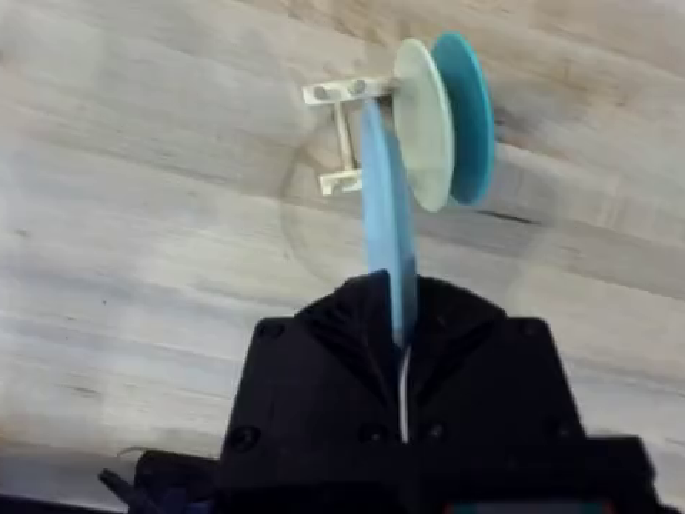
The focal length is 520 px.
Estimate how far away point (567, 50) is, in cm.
41.8
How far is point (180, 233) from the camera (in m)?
0.418
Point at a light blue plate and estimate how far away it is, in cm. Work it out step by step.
Position in the image: (453, 52)
Opposite edges: (456, 33), (478, 200)
Size in the image = √((478 − 456)² + (200 − 33)²) = 168 px
Physical size ≈ 10.4 cm
Depth = focal length × physical size ÷ size in the image = 520 × 10.4 ÷ 168 = 32.2 cm
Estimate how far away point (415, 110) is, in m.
0.359
